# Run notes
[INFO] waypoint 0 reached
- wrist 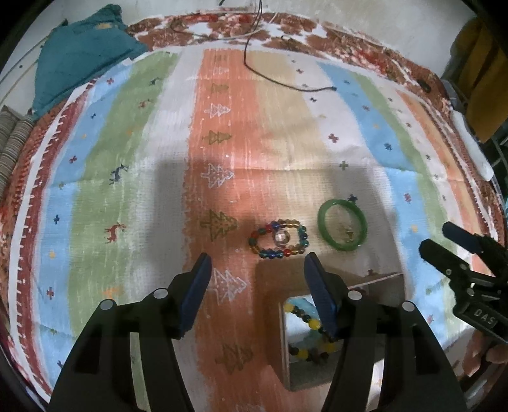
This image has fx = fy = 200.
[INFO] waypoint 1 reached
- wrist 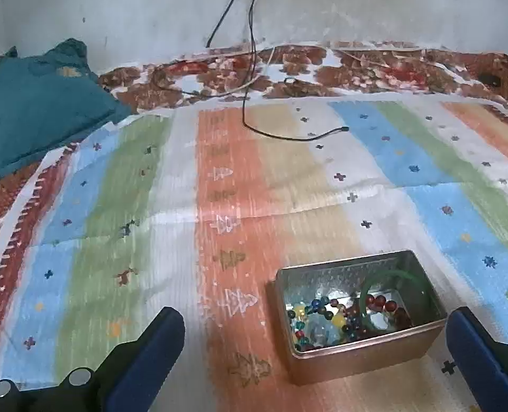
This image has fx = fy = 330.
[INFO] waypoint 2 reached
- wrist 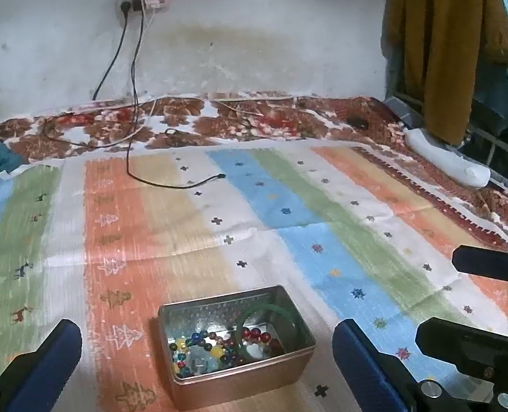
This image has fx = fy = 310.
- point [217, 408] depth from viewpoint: 10.1 inches
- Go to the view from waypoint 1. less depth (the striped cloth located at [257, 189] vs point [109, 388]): Point [109, 388]
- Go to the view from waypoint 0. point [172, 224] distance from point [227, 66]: 14.2 inches
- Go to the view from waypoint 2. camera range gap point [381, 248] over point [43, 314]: 9.4 inches
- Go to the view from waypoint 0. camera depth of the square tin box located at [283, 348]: 4.8 inches
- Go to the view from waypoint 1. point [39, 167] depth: 24.3 inches
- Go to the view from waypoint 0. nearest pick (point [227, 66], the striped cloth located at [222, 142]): The striped cloth located at [222, 142]
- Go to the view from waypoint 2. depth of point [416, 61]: 44.3 inches
